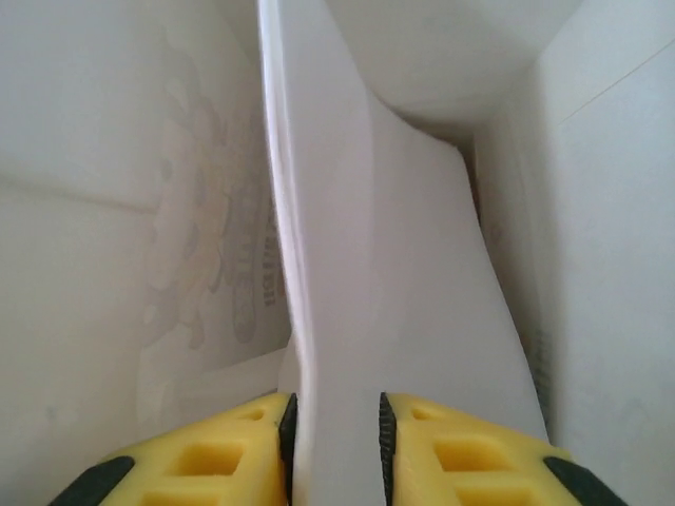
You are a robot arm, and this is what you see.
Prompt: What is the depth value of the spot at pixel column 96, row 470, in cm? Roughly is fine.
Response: About 6 cm from the camera.

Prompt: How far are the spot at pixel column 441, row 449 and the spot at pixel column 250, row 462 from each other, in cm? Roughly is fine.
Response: It comes to 3 cm.

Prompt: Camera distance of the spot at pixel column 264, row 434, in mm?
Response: It's roughly 71 mm from the lens.

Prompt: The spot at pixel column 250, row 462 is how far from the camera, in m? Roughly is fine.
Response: It's about 0.06 m away.

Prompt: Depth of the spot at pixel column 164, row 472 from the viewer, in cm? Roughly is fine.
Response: Somewhere near 6 cm.

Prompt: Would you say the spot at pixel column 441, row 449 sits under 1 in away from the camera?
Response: No.

